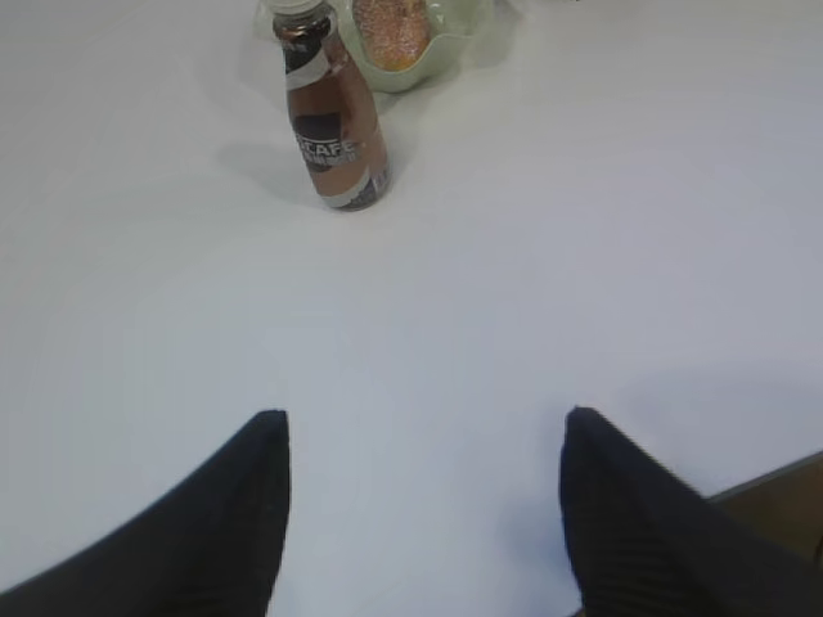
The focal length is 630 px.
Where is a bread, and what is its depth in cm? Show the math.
Pixel: (395, 31)
Endpoints: (361, 35), (430, 35)
Apparent span = 430 - 361 = 69 px
True span: about 5.5 cm
Distance from the camera = focal length * true span / apparent span = 630 * 5.5 / 69 = 50.2 cm
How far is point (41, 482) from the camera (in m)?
0.374
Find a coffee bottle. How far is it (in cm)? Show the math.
Pixel: (332, 112)
Endpoints: (289, 111), (369, 90)
Apparent span = sqrt((369 - 289)^2 + (111 - 90)^2) = 83 px
True span: about 5.3 cm
Distance from the camera = focal length * true span / apparent span = 630 * 5.3 / 83 = 40.2 cm
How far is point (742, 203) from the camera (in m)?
0.416
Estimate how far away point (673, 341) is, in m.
0.366
